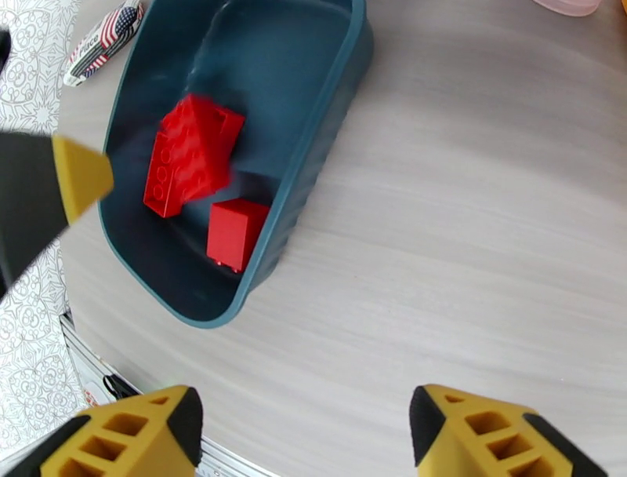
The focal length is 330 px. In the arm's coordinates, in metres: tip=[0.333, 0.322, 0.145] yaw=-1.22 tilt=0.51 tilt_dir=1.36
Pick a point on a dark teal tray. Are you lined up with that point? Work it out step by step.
Dark teal tray: pixel (286, 63)
Where the gripper would land: (403, 279)
Error right in the picture ≈ -0.078 m
Error up in the picture ≈ 0.142 m
Picture right, in the arm's axes = (cos(yaw), sin(yaw)) = (cos(-1.22), sin(-1.22)) = (0.344, -0.939)
Picture up, in the arm's axes = (-sin(yaw), cos(yaw)) = (0.939, 0.344)
Move = error right × picture right + error up × picture up = -0.078 × (0.344, -0.939) + 0.142 × (0.939, 0.344) = (0.107, 0.122) m
New position = tip + move = (0.333, 0.322) + (0.107, 0.122) = (0.440, 0.444) m
Distance to move = √(0.107² + 0.122²) = 0.162 m
Lined up (within 0.02 m)? 0.162 ≥ 0.02, so no
